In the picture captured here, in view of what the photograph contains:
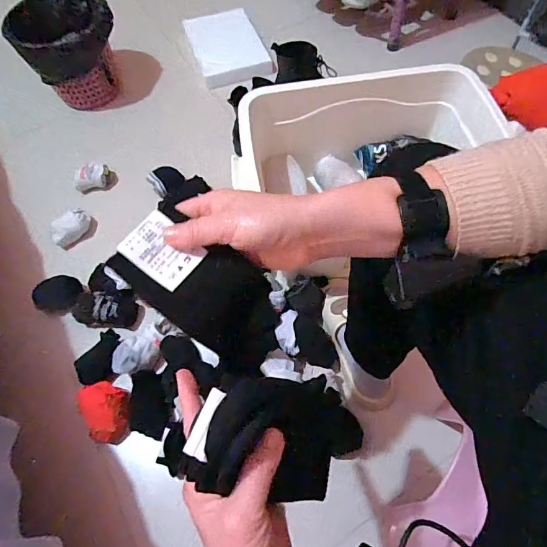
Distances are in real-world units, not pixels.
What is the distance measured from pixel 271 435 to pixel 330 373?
47.7cm

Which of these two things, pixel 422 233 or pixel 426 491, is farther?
pixel 426 491

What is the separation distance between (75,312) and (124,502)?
0.379 m

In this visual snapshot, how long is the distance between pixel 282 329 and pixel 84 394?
0.367 metres

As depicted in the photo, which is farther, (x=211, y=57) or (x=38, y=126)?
(x=211, y=57)

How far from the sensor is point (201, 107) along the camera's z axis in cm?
115.6

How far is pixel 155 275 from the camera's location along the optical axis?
32.4 cm

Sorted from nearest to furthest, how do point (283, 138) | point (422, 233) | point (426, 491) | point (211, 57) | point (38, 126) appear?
point (422, 233)
point (426, 491)
point (283, 138)
point (38, 126)
point (211, 57)

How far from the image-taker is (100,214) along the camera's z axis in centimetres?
102.8

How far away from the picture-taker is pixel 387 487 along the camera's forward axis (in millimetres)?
673

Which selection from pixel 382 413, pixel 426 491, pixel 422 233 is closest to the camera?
pixel 422 233

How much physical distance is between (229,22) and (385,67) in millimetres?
523

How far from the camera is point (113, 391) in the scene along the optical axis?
73.8 cm

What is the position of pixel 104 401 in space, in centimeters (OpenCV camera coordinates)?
(-29.4, 22.3, 72.0)

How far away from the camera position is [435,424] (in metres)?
0.706

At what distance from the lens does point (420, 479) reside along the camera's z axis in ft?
2.207

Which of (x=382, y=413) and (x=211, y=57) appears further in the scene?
(x=211, y=57)

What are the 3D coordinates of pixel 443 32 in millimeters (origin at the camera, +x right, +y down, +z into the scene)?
(540, -765, 1256)

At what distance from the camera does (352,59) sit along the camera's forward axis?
1279 millimetres

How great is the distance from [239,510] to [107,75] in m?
1.184

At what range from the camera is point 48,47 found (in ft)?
3.333

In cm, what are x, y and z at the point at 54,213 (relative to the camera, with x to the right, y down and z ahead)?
(-52.8, -14.6, 98.8)

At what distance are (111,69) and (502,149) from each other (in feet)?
3.683
